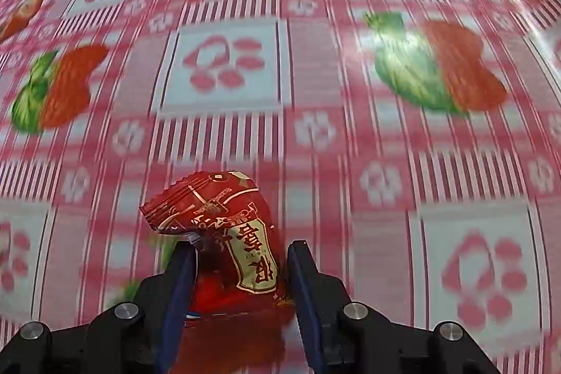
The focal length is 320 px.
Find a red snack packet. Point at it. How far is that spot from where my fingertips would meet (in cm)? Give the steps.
Where the fingertips would meet: at (243, 256), depth ~ 12.9 cm
Red snack packet: at (221, 211), depth ~ 10.6 cm
Forward = object depth - fingertip depth = 10.6 - 12.9 = -2.3 cm
Right of the fingertips ~ -0.8 cm
Down from the fingertips ~ -2.2 cm
Straight-line distance = sqrt(forward**2 + right**2 + down**2) = sqrt((-2.3)**2 + (-0.8)**2 + (-2.2)**2) = 3.3 cm
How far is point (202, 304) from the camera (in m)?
0.100
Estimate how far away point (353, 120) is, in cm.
14.7
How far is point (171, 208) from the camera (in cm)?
11.1
